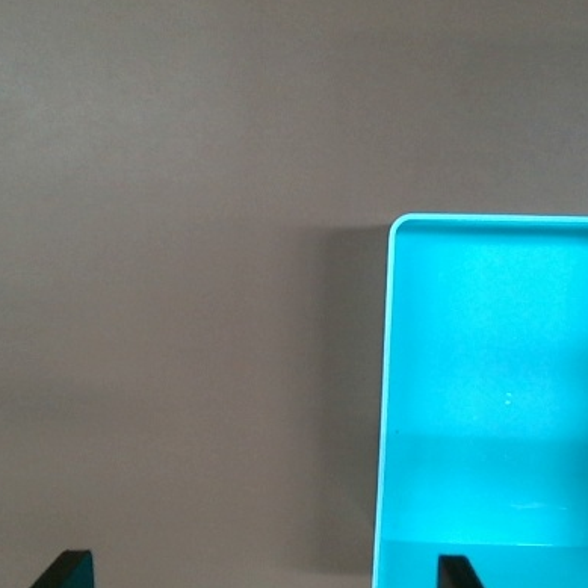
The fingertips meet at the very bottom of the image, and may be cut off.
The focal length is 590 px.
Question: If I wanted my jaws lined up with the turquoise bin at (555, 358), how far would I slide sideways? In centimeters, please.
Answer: 22.9 right

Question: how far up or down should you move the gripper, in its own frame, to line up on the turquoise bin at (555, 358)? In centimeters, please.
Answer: 1.6 up

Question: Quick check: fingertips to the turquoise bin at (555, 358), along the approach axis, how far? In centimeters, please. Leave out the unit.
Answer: 34.6

